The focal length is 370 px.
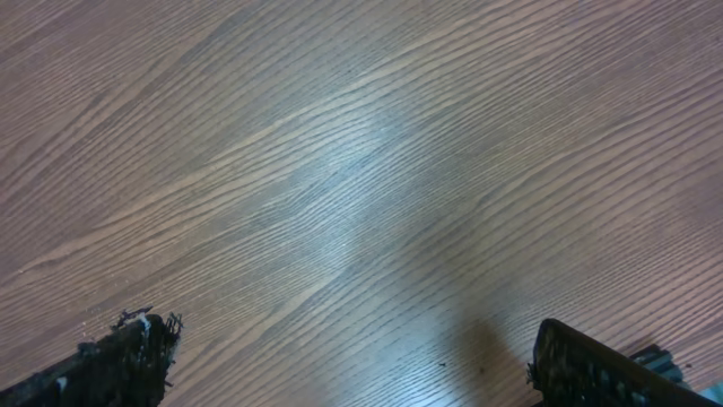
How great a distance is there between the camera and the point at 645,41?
0.350 metres

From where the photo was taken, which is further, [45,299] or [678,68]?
[45,299]

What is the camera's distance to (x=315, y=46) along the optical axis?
1.210 ft

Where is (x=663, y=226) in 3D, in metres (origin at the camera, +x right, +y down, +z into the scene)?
(0.294, 0.024, 0.349)

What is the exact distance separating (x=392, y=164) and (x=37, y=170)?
1.234 feet

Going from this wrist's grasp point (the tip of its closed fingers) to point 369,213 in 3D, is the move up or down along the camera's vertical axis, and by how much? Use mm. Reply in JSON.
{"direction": "up", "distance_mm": 23}

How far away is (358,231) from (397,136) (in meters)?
0.102

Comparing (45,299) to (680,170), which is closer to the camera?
(680,170)

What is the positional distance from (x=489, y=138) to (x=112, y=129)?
1.273 feet

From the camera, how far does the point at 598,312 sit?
35.3cm

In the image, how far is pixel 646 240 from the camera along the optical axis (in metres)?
0.350

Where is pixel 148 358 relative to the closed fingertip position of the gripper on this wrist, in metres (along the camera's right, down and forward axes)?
(-0.048, 0.001, -0.012)

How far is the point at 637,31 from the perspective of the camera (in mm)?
350

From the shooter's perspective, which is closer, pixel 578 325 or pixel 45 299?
pixel 578 325

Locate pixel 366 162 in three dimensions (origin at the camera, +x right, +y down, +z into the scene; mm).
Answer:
(8, -39, 366)

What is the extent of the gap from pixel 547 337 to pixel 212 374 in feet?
1.228

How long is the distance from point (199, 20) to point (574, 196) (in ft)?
1.367

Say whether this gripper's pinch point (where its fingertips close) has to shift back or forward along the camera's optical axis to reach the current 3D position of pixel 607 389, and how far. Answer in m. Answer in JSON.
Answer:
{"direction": "back", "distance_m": 0.025}

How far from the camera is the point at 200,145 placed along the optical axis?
37.6 cm

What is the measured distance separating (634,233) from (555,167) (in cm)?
9.8

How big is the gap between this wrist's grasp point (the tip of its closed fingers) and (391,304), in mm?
280

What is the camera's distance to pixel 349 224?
0.367 meters

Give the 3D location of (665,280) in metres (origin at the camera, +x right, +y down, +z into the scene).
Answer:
(0.296, 0.076, 0.349)

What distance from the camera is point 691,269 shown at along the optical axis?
34.8 centimetres

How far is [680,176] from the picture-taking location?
348mm
